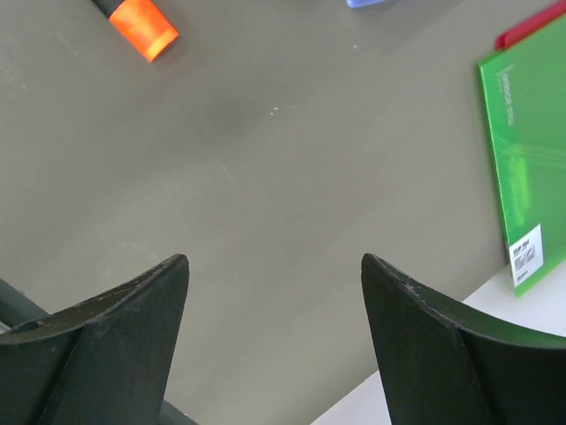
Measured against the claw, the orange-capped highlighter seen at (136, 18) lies left.
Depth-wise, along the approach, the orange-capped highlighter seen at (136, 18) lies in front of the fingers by 15 centimeters.
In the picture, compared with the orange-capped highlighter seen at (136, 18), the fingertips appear lower.
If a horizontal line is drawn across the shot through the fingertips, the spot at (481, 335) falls below it.
